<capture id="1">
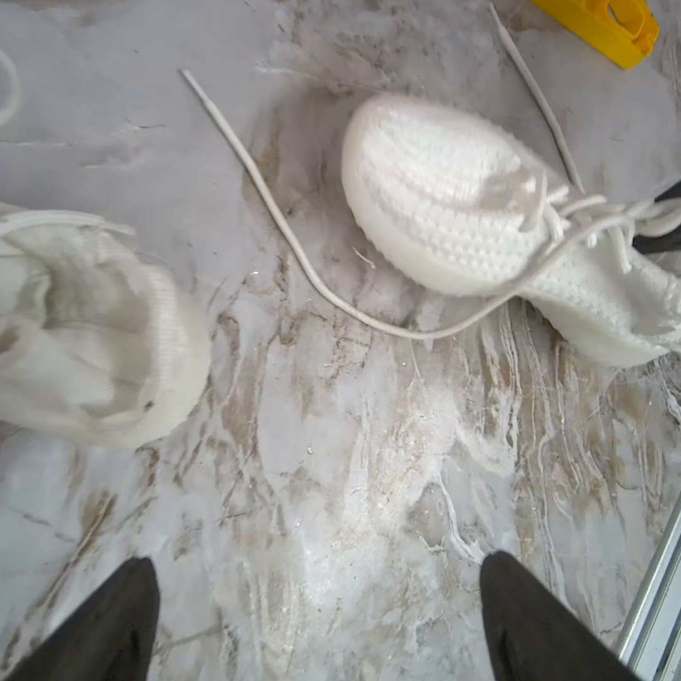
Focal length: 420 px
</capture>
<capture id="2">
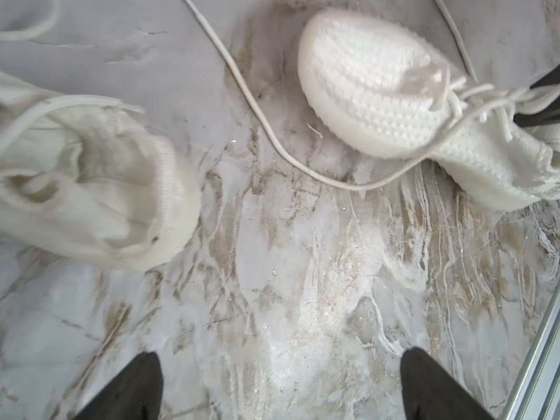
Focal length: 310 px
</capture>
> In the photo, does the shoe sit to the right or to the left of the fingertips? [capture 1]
Right
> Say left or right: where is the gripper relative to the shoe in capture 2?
Left
